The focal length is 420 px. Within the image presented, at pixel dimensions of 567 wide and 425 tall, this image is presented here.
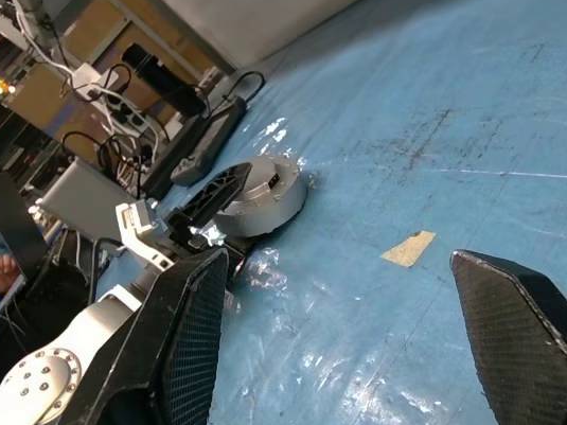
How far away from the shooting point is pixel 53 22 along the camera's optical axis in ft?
2.58

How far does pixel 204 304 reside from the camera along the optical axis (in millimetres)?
81

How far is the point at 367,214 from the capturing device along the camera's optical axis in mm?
293

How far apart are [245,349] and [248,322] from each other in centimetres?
2.4

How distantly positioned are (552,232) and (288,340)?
0.529 feet

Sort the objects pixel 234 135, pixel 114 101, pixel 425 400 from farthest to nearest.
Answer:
pixel 114 101
pixel 234 135
pixel 425 400

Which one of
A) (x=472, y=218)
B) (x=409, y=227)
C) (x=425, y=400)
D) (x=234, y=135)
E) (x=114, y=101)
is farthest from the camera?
(x=114, y=101)

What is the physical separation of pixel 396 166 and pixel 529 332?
0.799 ft

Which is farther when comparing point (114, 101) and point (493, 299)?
point (114, 101)

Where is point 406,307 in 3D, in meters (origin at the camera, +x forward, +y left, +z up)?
(0.213, -0.063, -0.049)

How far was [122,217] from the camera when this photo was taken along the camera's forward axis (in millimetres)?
317

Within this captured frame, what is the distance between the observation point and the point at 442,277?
8.23 inches

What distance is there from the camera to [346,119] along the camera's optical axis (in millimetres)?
426

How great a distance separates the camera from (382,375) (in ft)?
0.64

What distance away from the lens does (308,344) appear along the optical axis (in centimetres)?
25.0

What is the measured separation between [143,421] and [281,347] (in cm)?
21.5

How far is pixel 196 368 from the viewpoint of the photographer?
7.5 centimetres

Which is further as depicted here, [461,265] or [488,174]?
[488,174]

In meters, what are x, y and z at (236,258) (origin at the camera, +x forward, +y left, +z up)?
(0.379, 0.042, -0.042)

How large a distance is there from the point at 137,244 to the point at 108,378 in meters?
0.26

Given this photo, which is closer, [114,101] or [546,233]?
[546,233]

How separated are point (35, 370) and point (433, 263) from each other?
0.25 metres

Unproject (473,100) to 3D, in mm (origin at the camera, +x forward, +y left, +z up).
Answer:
(287, -131, 77)
